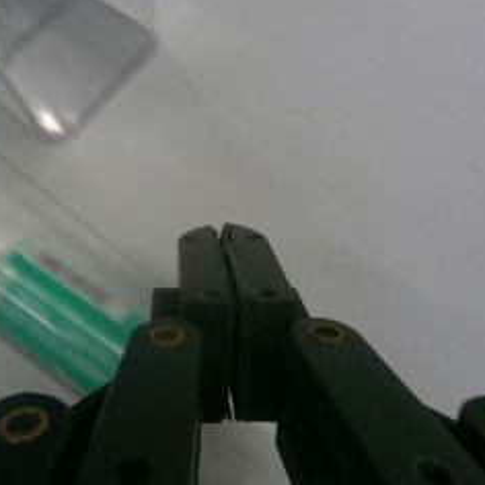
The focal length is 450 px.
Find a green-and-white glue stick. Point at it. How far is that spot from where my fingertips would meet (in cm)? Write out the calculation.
Where the fingertips would meet: pixel (213, 263), depth ~ 11.2 cm
Green-and-white glue stick: pixel (52, 313), depth ~ 12.6 cm
Ahead = object depth - fingertip depth = 12.6 - 11.2 = 1.4 cm
Right of the fingertips ~ -4.4 cm
Down from the fingertips ~ 1.5 cm
Total distance = sqrt(ahead**2 + right**2 + down**2) = sqrt(1.4**2 + (-4.4)**2 + 1.5**2) = 4.9 cm
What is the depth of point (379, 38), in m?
0.16
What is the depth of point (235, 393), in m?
0.08
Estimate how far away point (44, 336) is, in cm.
12.5
